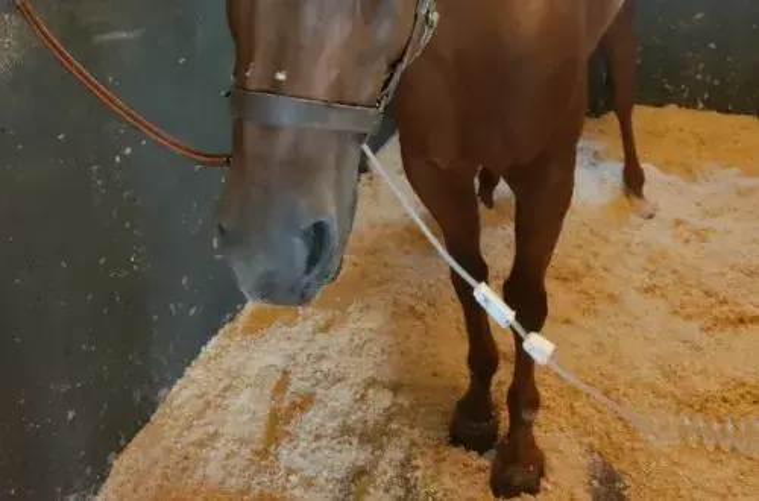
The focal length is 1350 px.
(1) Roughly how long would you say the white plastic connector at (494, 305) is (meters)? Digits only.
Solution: 0.10
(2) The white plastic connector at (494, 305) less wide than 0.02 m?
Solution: No.
